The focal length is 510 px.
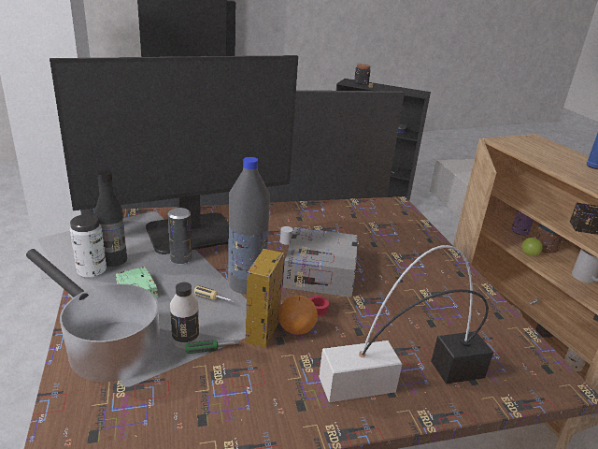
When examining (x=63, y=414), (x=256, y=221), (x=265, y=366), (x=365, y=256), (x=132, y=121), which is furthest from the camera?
(x=365, y=256)

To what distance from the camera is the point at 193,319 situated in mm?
979

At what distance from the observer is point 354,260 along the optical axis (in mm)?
1187

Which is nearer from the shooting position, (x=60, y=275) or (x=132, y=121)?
(x=60, y=275)

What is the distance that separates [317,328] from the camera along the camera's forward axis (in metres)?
1.08

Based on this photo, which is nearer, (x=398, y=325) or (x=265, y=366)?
(x=265, y=366)

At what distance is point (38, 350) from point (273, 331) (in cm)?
129.8

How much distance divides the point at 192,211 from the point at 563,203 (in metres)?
1.31

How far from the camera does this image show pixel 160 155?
1.25 m

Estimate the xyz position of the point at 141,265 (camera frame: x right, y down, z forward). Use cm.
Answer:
(-38.3, 9.9, 124.2)

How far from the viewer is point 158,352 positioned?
38.77 inches

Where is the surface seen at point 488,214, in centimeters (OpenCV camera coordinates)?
(77.0, -4.0, 207.7)

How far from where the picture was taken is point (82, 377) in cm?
91.5

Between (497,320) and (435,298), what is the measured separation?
142mm

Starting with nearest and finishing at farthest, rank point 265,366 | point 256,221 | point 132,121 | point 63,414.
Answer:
point 63,414
point 265,366
point 256,221
point 132,121

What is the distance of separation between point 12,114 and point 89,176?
1.02 meters

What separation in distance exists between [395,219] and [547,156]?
0.63 metres

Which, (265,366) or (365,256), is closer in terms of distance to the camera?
(265,366)

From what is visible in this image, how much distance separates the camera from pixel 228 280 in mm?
1196

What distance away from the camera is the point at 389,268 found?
130.8cm

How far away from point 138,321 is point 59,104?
0.50 meters

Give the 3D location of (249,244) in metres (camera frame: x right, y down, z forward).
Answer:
(-0.108, 0.044, 1.107)

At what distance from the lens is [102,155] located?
1.19 m
